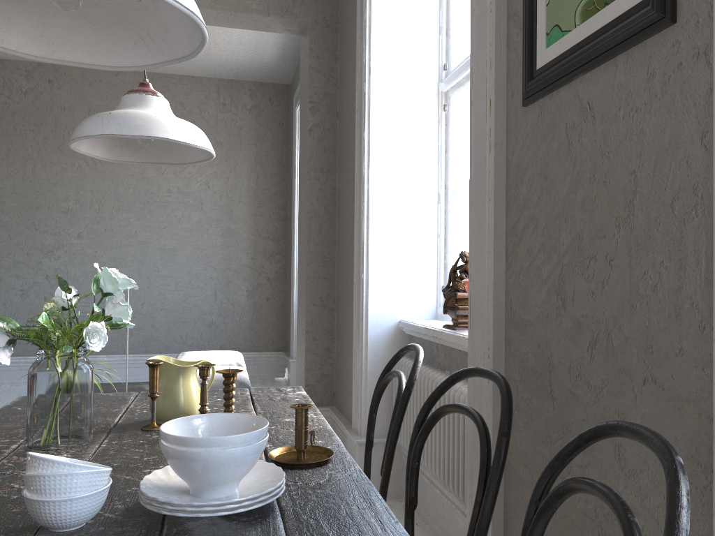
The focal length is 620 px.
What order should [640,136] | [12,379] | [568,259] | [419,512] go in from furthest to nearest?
[12,379] > [419,512] > [568,259] > [640,136]

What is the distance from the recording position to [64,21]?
98 cm

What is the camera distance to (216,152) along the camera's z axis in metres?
6.77

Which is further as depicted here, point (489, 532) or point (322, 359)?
point (322, 359)

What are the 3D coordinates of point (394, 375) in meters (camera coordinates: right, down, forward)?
(0.03, 0.33, 1.88)

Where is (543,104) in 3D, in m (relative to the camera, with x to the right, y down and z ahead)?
(0.37, -0.38, 1.44)

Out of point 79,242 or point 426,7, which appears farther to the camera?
point 79,242

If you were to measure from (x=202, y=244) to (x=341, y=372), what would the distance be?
3491 mm

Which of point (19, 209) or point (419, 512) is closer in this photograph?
point (419, 512)

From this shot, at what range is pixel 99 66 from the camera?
3.35 ft

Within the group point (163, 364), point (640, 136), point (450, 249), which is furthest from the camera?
point (450, 249)

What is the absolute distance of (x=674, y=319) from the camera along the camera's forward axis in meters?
1.01

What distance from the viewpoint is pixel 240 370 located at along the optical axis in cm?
152

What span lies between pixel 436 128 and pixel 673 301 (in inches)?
92.7

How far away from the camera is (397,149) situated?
125 inches

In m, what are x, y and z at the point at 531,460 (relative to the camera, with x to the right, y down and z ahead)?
(0.35, 0.46, 1.47)

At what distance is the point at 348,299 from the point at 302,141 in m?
1.26

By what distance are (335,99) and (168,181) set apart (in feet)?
10.8

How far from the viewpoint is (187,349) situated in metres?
6.67

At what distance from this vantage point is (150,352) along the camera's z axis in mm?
6571

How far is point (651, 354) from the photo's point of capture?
41.9 inches

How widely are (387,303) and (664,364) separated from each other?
216 cm

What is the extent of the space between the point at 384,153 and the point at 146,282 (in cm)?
431
